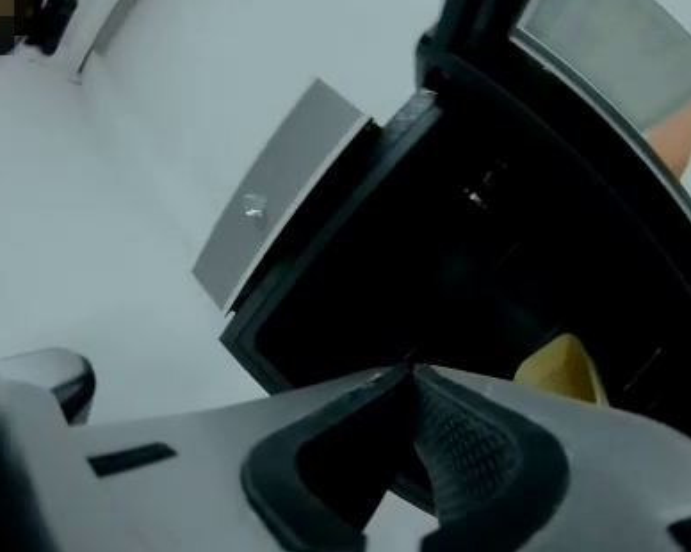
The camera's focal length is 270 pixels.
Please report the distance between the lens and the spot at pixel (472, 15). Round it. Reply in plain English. In this image, the depth of the spot at pixel (472, 15) is roughly 4 inches.
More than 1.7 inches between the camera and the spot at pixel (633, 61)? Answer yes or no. Yes.
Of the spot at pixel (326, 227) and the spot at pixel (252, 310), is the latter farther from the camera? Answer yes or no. Yes.
